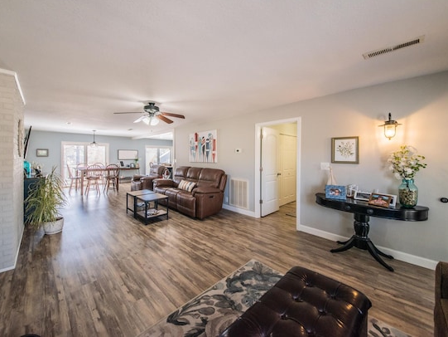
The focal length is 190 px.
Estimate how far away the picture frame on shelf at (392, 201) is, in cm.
235.2
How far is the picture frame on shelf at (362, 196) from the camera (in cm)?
266.0
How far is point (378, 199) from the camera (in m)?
2.414
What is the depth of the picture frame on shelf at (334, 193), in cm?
274.8
